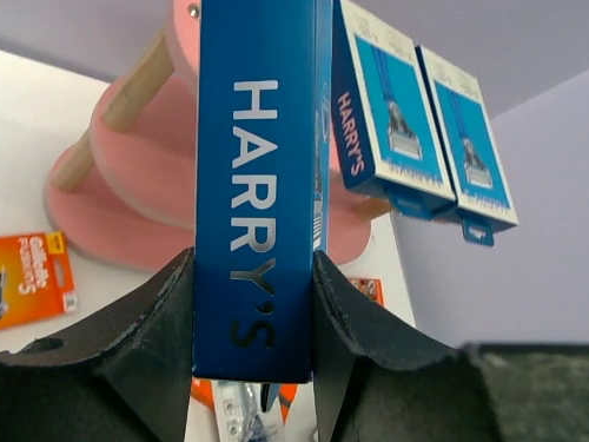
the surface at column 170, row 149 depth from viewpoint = 48.4 cm.
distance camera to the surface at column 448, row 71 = 51.5 cm.
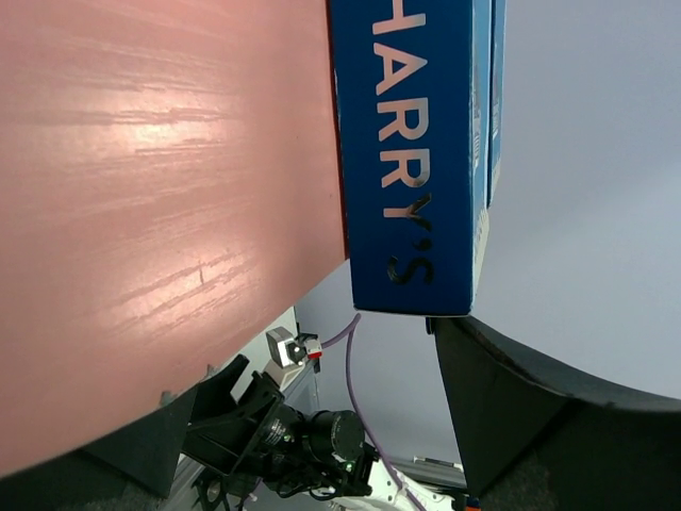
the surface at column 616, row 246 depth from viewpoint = 65.9 cm.
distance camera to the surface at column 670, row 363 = 68.7 cm.
